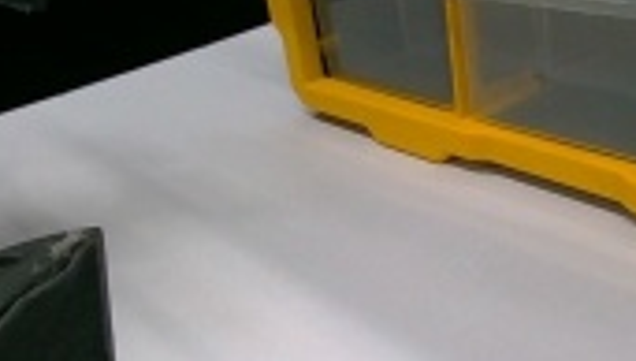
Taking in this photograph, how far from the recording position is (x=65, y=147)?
1.788ft

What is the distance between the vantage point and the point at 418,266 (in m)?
0.339

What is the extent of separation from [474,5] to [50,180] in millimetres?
273

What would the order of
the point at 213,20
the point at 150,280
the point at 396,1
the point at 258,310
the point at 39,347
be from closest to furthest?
the point at 39,347, the point at 258,310, the point at 150,280, the point at 396,1, the point at 213,20

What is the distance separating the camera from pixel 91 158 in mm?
519

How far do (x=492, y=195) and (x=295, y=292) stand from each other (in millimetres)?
108

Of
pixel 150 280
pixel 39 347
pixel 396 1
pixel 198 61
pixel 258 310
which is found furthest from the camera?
pixel 198 61

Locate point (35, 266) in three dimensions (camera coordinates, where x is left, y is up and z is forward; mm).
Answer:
(28, -9, 84)

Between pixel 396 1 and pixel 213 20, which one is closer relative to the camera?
pixel 396 1

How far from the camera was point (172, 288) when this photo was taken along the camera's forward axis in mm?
362

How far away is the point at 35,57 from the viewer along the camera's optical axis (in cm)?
91.7

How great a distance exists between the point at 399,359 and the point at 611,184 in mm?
124

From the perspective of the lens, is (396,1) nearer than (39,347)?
No

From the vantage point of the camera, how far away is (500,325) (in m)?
0.292

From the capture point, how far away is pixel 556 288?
0.305 metres

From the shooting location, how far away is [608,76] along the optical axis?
1.076 feet

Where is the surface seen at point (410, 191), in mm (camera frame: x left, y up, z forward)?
(-47, -6, 400)

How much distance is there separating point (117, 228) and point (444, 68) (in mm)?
184

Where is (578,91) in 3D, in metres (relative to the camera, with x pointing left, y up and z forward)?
(-0.115, 0.039, 0.345)

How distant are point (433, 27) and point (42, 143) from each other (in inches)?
11.29

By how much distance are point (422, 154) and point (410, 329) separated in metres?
0.147

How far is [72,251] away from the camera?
0.287 ft

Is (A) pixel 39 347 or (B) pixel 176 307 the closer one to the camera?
(A) pixel 39 347
